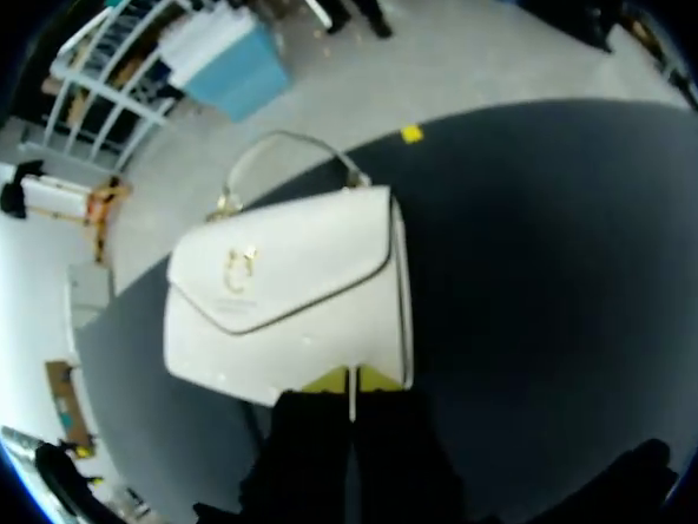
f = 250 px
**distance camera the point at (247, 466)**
197 mm.

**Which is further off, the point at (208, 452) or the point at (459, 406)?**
The point at (208, 452).

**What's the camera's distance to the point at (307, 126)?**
1193 mm.

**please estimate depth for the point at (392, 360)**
113 mm.

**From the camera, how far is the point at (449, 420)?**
147 mm.

